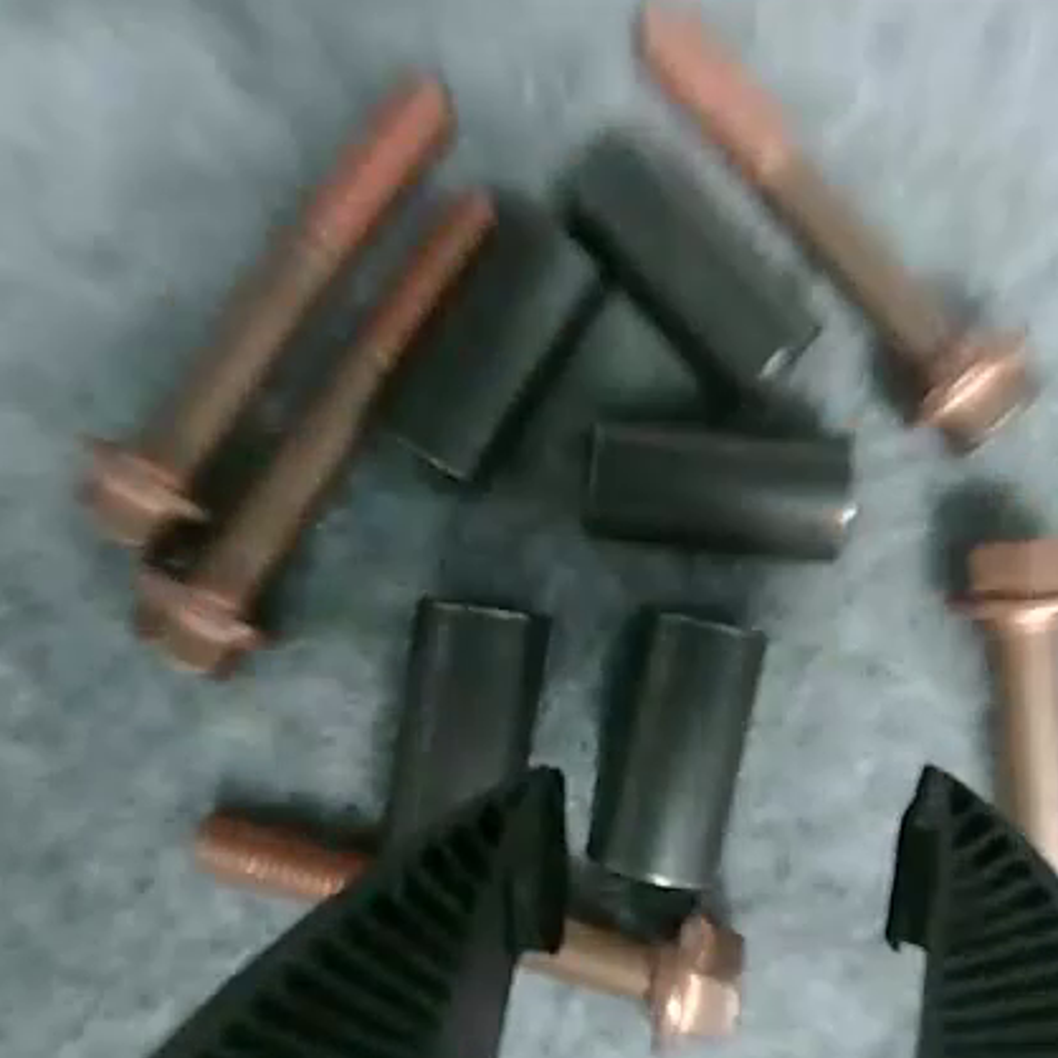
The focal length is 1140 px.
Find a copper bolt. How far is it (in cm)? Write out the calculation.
Position in the image: (140, 482)
Edge pixels: (101, 530), (452, 121)
Apparent size = √((452 - 101)² + (530 - 121)²) = 539 px
Real size ≈ 7.2 cm
Depth = focal length · real size / apparent size = 1140 · 7.2 / 539 = 15.2 cm
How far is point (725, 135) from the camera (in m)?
0.158
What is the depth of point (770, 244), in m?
0.161
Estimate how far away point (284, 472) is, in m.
0.151
